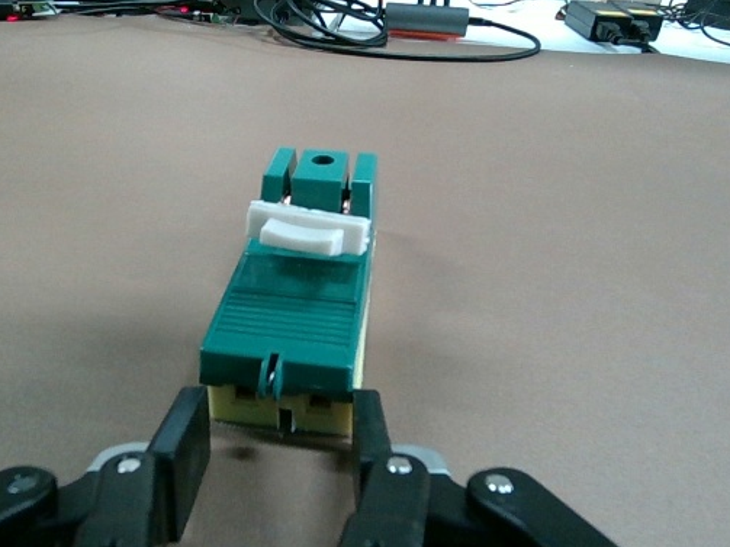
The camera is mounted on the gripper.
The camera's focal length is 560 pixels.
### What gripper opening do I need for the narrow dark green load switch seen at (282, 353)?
1.7 inches

